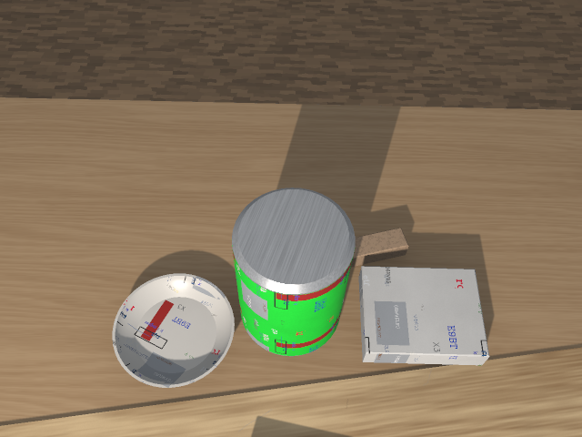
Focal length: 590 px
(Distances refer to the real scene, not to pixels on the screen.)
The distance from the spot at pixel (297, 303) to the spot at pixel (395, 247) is 14 cm.
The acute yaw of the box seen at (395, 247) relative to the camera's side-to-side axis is 14 degrees.
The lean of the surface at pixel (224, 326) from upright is 48 degrees.
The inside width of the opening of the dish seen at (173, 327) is 8 cm.
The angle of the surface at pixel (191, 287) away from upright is 48 degrees.
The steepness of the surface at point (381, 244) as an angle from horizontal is 0 degrees.
